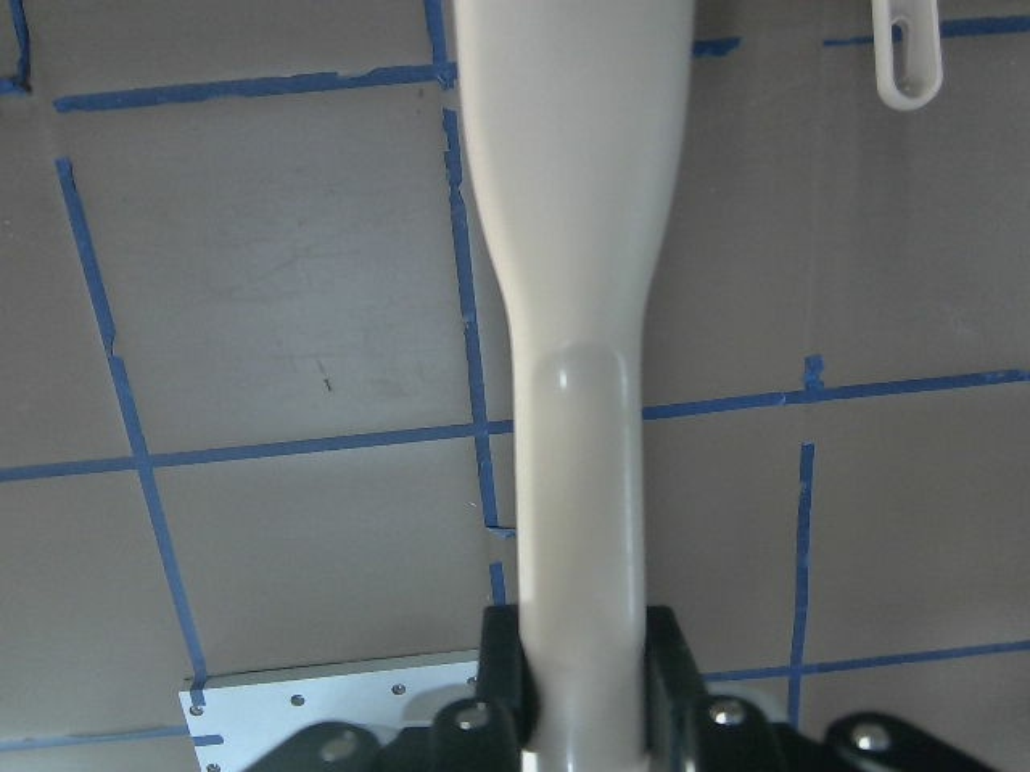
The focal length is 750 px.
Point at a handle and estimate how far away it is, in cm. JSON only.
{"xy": [906, 84], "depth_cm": 39.6}
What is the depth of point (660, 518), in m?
0.570
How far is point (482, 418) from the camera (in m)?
0.535
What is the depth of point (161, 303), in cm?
49.4
